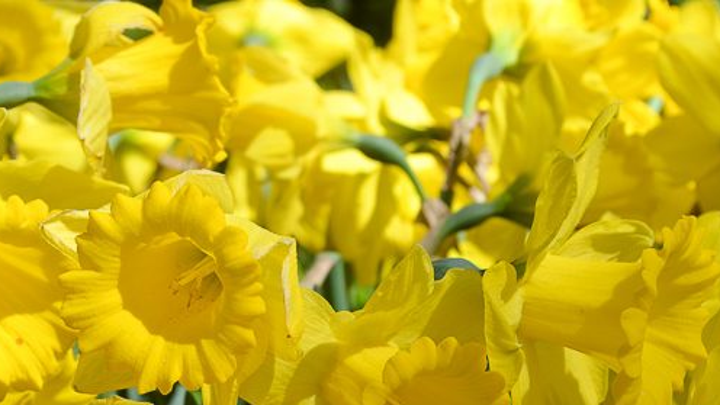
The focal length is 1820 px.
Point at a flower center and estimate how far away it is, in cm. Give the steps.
Location: (172, 286)
Endpoints: (128, 244), (212, 331)
Size in the image = √((212 − 128)² + (331 − 244)²) = 121 px
Real size ≈ 2.9 cm
Distance from the camera = focal length × real size ÷ size in the image = 1820 × 2.9 ÷ 121 = 43.6 cm
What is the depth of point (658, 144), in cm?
60.9
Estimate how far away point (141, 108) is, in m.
0.505
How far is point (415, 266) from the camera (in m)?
0.417
